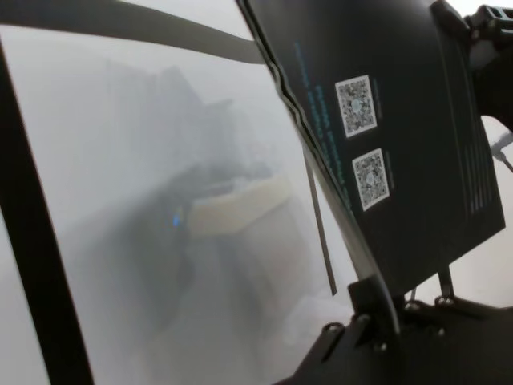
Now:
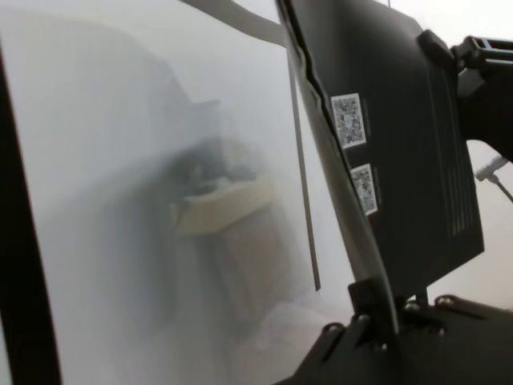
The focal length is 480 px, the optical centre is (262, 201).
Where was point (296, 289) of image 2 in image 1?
[319, 282]
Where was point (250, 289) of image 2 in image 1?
[273, 285]
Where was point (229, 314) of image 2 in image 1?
[253, 310]
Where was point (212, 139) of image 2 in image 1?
[227, 139]
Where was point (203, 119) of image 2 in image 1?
[216, 120]
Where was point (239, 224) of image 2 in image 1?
[258, 221]
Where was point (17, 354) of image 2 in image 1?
out of view
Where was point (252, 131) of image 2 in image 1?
[266, 129]
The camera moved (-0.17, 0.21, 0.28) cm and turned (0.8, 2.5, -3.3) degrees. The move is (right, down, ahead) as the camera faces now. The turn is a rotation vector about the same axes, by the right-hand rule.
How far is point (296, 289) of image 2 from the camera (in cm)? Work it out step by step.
Same point in image 1: (319, 282)
Lens distortion: small
Corrected for the turn = (319, 282) rotated by (-0.8, -2.5, 3.3) degrees = (293, 291)
Shift in x = 293 - 296 = -3 px, too small to triangulate
Estimated depth ≈ 34.8 cm
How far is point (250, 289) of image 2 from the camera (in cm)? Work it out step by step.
Same point in image 1: (273, 285)
Lens distortion: small
Corrected for the turn = (273, 285) rotated by (-0.8, -2.5, 3.3) degrees = (247, 292)
Shift in x = 247 - 250 = -3 px, too small to triangulate
Estimated depth ≈ 27.3 cm
